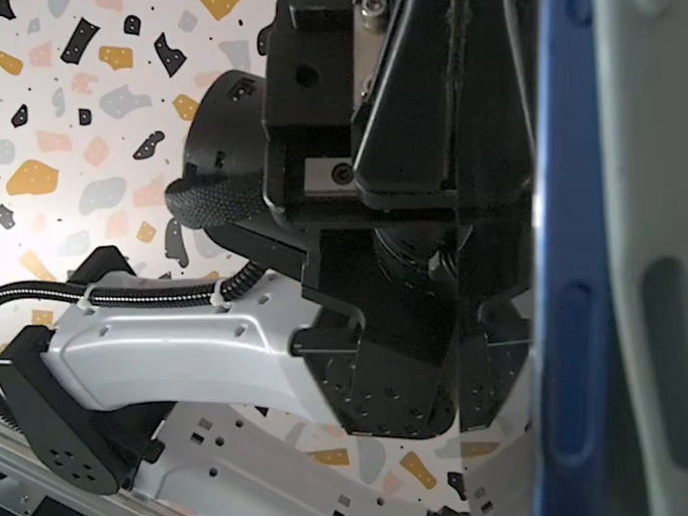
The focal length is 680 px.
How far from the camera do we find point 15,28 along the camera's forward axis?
82.8 centimetres

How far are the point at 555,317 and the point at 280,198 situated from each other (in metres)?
0.119

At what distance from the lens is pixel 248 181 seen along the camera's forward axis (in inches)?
9.84

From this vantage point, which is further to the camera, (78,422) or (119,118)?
(119,118)

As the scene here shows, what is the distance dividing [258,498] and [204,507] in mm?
34

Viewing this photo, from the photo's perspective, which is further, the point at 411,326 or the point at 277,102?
the point at 411,326

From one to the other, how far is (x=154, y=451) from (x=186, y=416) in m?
0.028

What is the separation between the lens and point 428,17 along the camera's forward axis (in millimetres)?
120

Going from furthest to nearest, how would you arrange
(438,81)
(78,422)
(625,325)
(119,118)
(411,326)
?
(119,118), (78,422), (411,326), (438,81), (625,325)

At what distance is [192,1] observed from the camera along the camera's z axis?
79.4cm

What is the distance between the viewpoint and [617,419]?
0.066 meters

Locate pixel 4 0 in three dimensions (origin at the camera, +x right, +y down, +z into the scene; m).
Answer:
(-0.389, -0.284, 0.826)

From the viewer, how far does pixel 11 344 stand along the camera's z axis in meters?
0.399

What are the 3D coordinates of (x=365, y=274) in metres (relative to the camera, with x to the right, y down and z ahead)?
(0.010, 0.005, 0.276)

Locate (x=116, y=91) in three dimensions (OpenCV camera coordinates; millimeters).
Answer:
(-259, -185, 820)

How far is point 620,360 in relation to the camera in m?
0.063

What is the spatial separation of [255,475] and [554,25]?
0.434 m

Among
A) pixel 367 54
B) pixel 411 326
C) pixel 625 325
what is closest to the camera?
pixel 625 325

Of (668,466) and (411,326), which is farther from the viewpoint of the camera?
(411,326)

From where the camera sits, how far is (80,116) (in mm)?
829

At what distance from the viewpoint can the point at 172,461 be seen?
44.7 cm

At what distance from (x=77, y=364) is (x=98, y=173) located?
19.31 inches
